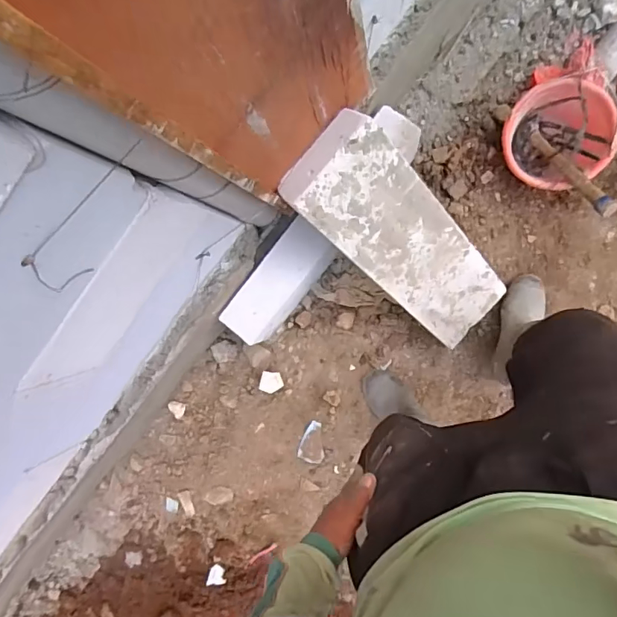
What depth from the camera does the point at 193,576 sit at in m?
1.310

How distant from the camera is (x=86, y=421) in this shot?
3.152ft

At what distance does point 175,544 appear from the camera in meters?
1.354

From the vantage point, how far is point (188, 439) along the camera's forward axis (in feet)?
4.360

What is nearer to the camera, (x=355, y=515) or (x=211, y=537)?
(x=355, y=515)

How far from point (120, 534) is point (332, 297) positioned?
36.05 inches

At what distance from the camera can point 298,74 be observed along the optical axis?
0.652m

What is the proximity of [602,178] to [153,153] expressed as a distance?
116.1 cm

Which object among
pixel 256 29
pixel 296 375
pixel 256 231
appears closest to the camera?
pixel 256 29

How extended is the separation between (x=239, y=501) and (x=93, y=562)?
50.4cm

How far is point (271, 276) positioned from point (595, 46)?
996 millimetres

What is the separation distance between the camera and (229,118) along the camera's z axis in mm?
585

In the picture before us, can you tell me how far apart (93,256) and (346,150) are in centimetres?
45.0

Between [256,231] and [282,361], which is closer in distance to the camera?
[256,231]

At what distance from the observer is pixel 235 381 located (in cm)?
129.0

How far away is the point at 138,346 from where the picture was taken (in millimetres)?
926

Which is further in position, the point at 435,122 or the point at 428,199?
the point at 435,122

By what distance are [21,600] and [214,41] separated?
5.275 feet

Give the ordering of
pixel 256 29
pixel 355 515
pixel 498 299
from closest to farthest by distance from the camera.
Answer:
pixel 256 29
pixel 355 515
pixel 498 299

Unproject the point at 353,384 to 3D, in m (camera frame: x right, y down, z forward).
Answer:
(0.118, 0.197, 1.251)

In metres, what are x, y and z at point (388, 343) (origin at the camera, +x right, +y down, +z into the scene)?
(0.209, 0.092, 1.250)

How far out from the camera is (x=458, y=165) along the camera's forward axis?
47.16 inches

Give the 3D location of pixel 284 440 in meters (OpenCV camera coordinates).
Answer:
(-0.065, 0.354, 1.282)
